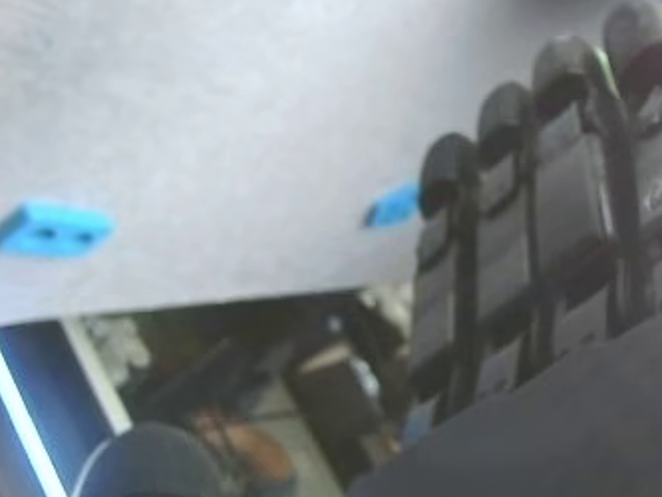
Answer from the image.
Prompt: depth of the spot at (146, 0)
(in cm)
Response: The depth is 24.1 centimetres.

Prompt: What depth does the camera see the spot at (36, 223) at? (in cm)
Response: Depth: 31.2 centimetres.

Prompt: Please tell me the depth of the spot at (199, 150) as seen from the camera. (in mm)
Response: Somewhere near 331 millimetres.

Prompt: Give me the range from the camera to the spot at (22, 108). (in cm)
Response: I'd estimate 25.8 centimetres.

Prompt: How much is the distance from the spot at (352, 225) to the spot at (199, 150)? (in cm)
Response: Approximately 19.3 centimetres.

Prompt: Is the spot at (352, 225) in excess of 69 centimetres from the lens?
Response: No.

